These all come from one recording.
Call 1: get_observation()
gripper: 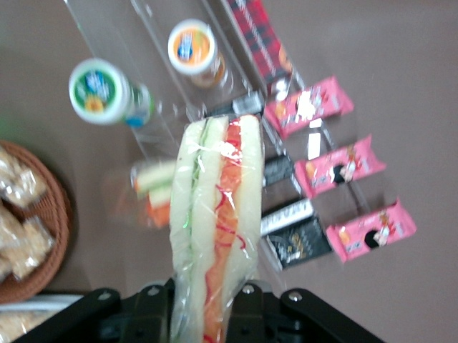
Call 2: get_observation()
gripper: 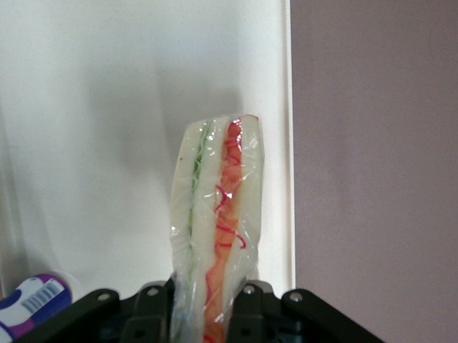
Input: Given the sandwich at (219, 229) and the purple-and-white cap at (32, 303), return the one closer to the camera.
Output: The sandwich.
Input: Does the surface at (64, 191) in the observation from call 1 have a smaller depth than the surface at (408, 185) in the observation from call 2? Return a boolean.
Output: False
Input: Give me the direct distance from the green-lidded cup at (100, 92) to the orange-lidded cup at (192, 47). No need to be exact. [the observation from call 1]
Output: 4 inches.
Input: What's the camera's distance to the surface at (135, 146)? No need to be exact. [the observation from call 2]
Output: 9 inches.
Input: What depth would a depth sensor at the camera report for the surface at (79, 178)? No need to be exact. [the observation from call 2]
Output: 10 inches.
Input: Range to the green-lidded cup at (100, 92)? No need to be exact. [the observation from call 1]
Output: 10 inches.
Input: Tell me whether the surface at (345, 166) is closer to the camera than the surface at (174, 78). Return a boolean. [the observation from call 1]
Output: True
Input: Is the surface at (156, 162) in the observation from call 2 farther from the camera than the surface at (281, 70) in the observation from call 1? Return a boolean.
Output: False
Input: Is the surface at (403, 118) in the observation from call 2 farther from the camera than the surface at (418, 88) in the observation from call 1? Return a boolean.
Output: False
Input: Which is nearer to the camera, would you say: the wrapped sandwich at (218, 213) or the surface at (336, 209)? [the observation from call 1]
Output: The wrapped sandwich at (218, 213).
